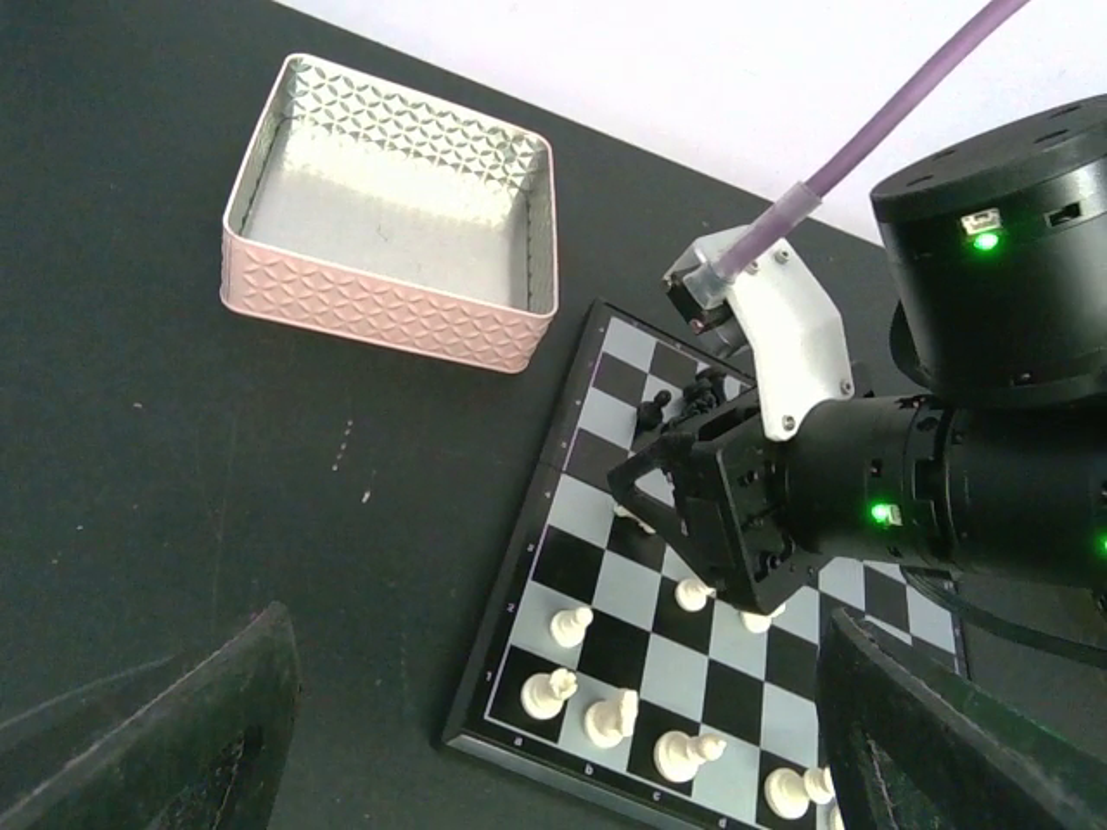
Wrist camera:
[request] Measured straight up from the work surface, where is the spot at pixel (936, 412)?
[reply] About 0.184 m
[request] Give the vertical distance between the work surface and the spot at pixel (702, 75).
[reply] About 0.064 m
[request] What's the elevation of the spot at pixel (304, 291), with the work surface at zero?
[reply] About 0.029 m
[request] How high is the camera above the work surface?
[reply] About 0.293 m
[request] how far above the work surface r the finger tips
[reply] About 0.203 m
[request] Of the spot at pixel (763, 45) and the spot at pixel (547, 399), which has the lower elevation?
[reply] The spot at pixel (547, 399)
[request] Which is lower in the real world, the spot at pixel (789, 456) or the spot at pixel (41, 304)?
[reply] The spot at pixel (41, 304)
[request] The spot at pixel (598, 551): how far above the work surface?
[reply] About 0.015 m
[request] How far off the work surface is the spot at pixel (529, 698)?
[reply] About 0.017 m
